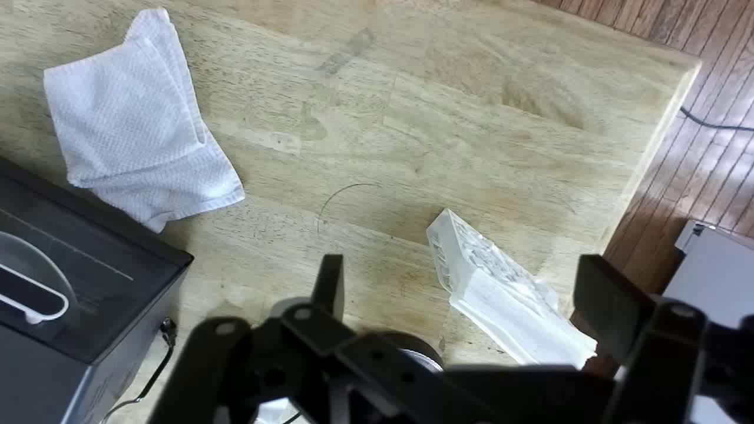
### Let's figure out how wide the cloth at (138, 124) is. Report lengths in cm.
17.0 centimetres

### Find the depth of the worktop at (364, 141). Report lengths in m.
0.514 metres

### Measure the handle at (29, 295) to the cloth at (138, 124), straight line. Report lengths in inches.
8.6 inches

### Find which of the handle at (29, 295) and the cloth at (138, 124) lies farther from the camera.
the cloth

